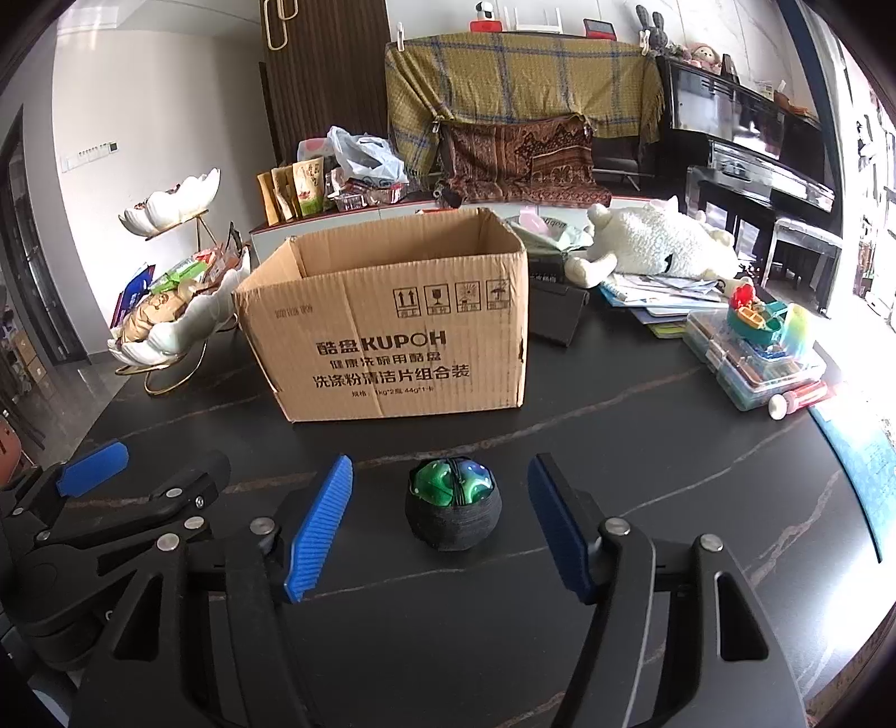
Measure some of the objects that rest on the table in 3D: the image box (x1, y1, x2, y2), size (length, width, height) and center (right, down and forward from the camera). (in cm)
black and green ball: [405, 458, 502, 551]; [5.5, 4.7, 5.8]; [0.5, 9.8, 20.7] cm

